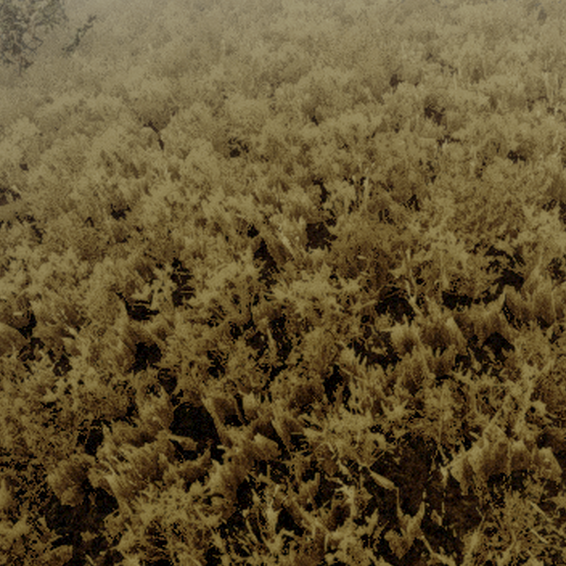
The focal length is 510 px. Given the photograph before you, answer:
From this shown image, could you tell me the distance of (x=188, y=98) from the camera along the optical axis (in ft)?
23.8

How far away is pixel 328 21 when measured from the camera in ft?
27.3

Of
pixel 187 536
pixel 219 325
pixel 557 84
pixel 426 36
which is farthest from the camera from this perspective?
pixel 426 36

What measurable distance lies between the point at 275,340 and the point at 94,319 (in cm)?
157

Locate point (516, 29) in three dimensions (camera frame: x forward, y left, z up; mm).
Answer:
(6790, -3301, 3579)

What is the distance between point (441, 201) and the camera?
393 centimetres

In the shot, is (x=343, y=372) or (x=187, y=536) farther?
(x=343, y=372)

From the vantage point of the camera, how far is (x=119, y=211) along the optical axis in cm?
622

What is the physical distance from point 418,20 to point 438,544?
749 cm

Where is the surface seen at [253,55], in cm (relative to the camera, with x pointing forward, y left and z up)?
(779, 47, 364)

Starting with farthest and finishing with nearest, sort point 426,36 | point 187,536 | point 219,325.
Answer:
point 426,36 > point 219,325 > point 187,536

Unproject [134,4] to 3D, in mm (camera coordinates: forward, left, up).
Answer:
(12115, 3720, 6998)

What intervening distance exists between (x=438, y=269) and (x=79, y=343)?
10.0 ft

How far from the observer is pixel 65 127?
7.53 metres

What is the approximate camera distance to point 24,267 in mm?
5371

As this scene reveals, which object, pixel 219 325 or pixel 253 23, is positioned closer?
pixel 219 325

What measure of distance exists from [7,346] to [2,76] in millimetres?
7097

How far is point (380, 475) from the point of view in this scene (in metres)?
3.43

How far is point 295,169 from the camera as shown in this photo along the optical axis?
546 cm

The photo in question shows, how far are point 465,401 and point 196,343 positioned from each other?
1.91 m

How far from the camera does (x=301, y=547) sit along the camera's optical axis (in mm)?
2988

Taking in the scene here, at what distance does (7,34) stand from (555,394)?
35.9ft

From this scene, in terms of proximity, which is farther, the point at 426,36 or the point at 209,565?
the point at 426,36
